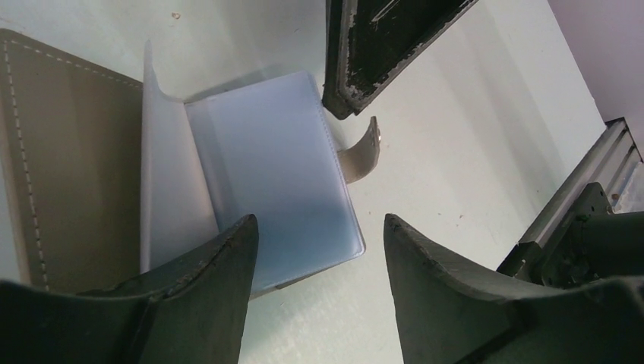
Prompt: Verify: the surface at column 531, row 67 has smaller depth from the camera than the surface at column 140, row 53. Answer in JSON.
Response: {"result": false}

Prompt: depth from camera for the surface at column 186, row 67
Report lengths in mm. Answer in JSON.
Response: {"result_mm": 169}

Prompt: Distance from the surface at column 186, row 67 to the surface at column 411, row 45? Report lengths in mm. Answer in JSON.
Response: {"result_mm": 113}

